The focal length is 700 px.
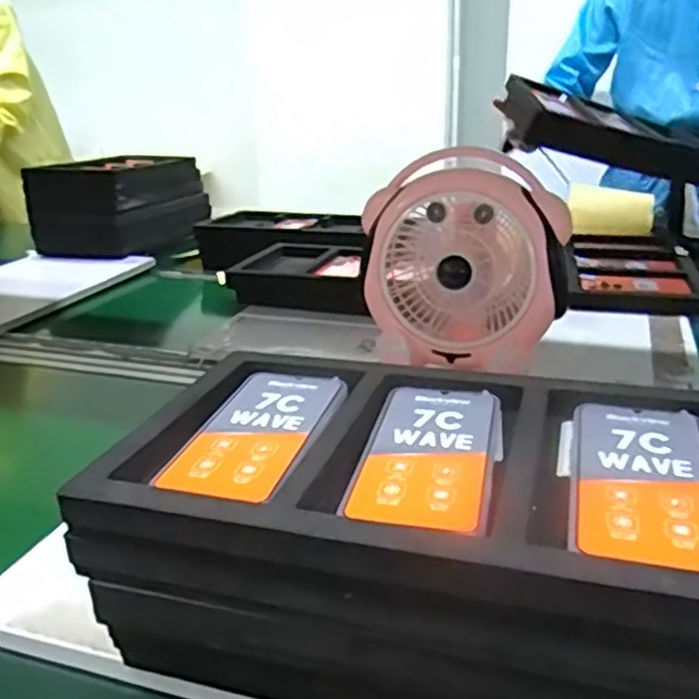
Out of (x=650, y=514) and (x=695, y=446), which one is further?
(x=695, y=446)

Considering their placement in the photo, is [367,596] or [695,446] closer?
[367,596]

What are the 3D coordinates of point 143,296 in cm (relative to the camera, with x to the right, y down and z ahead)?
(-44.4, -11.5, 151.9)

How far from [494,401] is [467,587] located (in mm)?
185

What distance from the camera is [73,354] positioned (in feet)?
3.509

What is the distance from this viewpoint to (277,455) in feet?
1.425

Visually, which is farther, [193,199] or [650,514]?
[193,199]

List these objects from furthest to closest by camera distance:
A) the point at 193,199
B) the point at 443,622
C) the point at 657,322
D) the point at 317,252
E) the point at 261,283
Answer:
1. the point at 193,199
2. the point at 317,252
3. the point at 261,283
4. the point at 657,322
5. the point at 443,622

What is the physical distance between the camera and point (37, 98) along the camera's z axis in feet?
6.846

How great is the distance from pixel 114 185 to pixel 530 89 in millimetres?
850

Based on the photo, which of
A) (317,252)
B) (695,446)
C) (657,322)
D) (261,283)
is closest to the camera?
(695,446)

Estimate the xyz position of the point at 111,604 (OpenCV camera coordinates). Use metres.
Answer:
(-0.141, 0.151, 0.416)

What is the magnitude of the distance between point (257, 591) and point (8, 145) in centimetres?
210.5

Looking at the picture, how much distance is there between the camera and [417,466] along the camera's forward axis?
16.40 inches

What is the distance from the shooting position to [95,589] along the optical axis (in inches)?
16.16

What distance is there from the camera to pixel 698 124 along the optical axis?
144.3cm

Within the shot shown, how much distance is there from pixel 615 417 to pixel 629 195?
1.121 metres

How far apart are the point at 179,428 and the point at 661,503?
0.953ft

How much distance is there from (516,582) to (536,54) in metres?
2.162

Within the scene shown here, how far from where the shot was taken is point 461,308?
0.875 metres

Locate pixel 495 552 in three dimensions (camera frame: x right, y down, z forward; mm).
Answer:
(67, 94, 325)

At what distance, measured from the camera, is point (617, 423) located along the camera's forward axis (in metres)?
0.452

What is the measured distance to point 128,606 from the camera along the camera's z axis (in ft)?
1.356
